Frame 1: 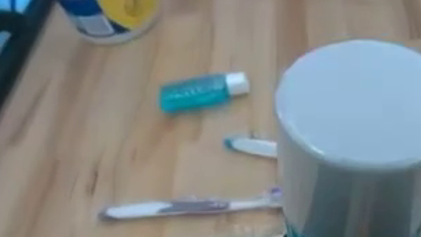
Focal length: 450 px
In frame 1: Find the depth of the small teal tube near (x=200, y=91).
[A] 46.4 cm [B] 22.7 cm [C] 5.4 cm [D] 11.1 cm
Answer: A
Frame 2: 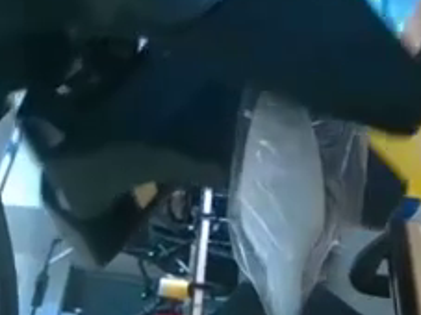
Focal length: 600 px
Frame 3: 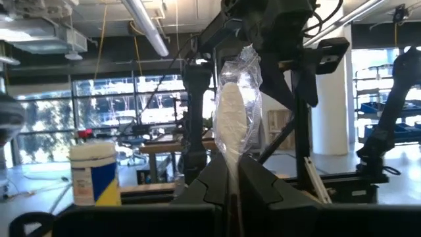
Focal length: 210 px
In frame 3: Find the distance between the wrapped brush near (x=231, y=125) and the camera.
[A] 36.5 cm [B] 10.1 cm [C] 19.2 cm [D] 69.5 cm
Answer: B
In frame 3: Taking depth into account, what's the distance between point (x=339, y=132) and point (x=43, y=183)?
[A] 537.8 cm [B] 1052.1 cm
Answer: A
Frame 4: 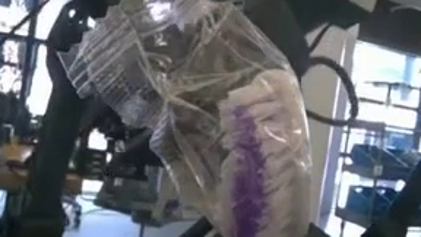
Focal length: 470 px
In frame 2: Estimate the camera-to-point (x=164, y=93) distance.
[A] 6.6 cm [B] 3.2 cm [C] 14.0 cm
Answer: C
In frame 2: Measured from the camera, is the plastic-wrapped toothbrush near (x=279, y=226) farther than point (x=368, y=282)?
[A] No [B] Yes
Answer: A
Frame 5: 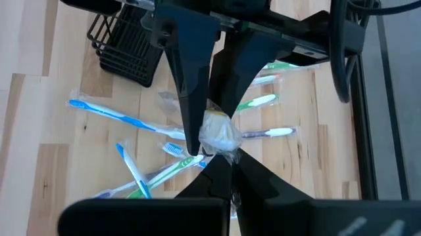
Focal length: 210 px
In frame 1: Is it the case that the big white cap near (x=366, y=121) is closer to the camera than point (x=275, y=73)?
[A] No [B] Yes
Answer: B
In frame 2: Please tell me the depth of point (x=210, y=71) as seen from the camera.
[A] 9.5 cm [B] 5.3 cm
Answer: A
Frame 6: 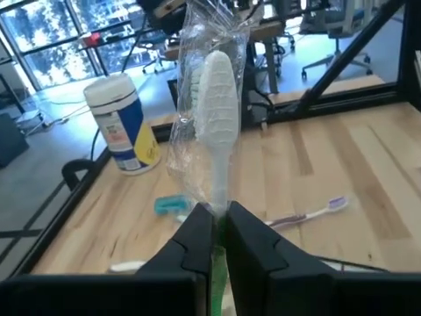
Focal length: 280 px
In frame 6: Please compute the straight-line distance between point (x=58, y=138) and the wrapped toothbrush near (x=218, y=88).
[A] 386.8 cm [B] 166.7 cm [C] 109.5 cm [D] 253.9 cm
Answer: A
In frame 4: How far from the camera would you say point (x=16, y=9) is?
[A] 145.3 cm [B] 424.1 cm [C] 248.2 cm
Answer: B
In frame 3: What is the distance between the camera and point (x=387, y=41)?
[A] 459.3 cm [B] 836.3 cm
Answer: A
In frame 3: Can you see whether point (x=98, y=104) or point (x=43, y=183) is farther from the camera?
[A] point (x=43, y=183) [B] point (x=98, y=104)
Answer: B
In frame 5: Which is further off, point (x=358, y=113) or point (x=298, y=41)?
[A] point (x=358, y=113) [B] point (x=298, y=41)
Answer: A
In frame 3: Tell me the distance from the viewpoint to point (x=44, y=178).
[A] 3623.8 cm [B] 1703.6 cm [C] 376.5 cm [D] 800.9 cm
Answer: C
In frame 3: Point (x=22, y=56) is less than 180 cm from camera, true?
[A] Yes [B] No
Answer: B
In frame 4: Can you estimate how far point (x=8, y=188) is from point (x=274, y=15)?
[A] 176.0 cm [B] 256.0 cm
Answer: A
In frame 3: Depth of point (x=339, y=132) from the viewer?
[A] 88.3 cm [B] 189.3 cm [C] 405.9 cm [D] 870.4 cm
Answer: C
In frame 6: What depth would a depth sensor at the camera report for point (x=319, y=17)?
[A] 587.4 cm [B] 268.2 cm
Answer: B
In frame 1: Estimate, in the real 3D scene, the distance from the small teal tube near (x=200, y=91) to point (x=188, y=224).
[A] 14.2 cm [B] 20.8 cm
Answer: A
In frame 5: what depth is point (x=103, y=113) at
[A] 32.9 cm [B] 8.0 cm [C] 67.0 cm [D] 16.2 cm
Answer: A
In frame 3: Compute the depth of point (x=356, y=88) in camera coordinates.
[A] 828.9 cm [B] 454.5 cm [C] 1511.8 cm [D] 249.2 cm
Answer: B
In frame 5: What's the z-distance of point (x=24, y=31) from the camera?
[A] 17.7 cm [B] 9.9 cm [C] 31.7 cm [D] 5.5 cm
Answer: C
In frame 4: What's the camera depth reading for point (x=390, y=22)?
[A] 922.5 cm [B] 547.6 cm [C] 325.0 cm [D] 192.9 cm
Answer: B
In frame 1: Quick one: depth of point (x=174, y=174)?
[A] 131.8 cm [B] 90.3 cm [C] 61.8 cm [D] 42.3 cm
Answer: D
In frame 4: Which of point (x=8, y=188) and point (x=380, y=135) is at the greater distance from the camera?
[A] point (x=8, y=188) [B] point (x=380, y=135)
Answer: B
